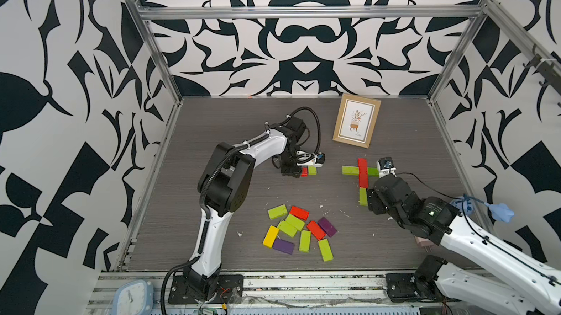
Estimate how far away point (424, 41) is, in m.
1.055
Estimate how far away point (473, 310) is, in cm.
72.5
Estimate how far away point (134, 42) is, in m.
0.982
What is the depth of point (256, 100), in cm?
124.0
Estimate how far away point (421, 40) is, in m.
1.057
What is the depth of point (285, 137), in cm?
72.7
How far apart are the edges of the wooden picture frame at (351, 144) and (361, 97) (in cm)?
18.8
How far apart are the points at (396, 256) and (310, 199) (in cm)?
31.0
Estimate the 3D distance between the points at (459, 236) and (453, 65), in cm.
83.4
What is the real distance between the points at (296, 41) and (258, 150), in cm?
59.2
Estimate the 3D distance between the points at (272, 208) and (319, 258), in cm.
21.0
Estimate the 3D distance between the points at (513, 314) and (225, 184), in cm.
59.6
